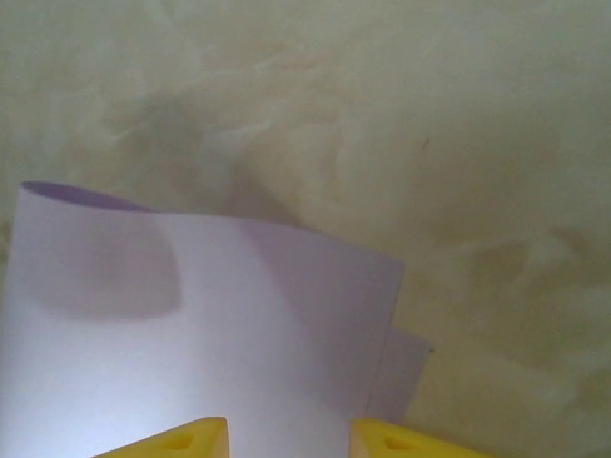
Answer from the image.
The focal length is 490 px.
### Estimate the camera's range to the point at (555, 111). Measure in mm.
Roughly 75mm from the viewpoint.

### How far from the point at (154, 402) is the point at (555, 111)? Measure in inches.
Looks like 4.2in.

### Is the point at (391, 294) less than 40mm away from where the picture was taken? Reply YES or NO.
NO

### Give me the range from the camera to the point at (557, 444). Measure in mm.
About 76mm.

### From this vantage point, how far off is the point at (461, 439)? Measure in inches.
It's roughly 3.3in from the lens.

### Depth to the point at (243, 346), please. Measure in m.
It's roughly 0.111m from the lens.

